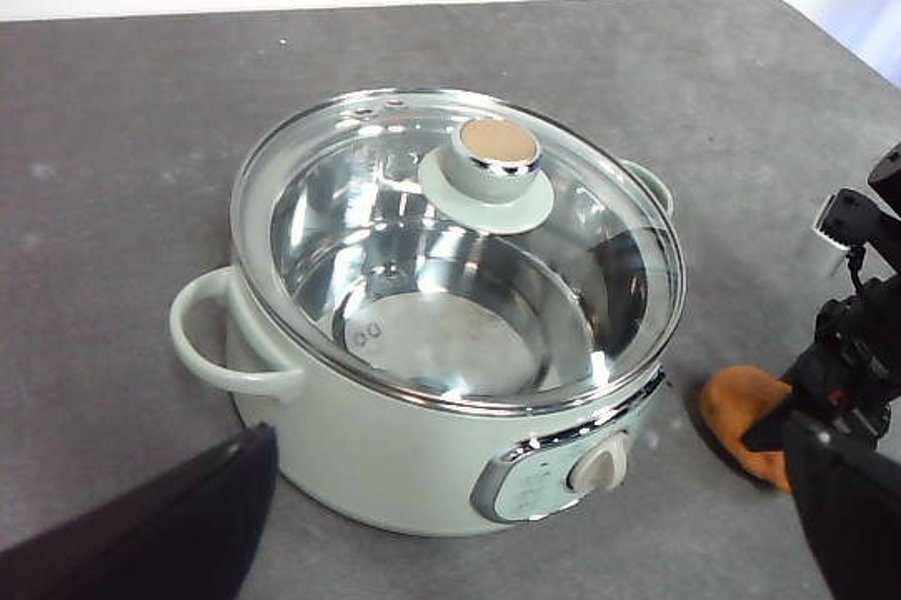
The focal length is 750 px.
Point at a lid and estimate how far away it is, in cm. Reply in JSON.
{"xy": [372, 247], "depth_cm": 48.4}
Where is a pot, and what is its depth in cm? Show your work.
Position in the image: (372, 449)
Opposite edges: (229, 210), (645, 415)
Size in the image = √((645 − 229)² + (415 − 210)²) = 464 px
Physical size ≈ 22.8 cm
Depth = focal length × physical size ÷ size in the image = 750 × 22.8 ÷ 464 = 36.9 cm
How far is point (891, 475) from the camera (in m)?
0.106
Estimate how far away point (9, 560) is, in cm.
8.5
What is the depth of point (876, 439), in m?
0.443
